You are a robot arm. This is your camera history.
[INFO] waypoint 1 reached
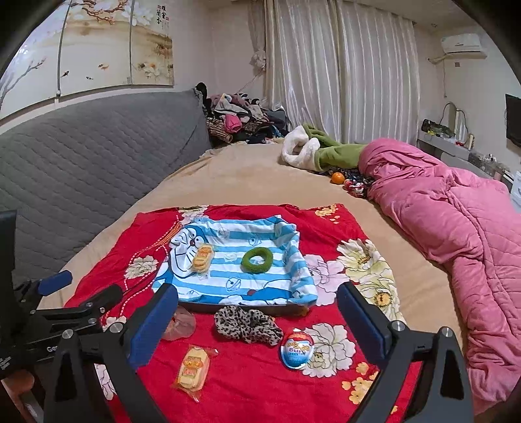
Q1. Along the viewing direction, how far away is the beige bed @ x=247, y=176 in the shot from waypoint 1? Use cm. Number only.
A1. 98.8

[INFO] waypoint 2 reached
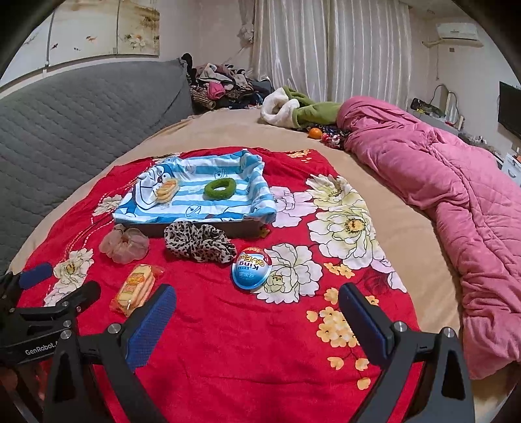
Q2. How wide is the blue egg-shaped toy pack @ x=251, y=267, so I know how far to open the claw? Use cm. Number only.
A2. 5.0

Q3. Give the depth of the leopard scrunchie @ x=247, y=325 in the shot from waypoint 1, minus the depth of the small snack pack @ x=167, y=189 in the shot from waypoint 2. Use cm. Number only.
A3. -10.0

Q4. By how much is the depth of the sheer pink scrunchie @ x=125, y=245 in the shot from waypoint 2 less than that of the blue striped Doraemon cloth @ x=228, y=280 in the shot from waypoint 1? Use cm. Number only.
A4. 14.4

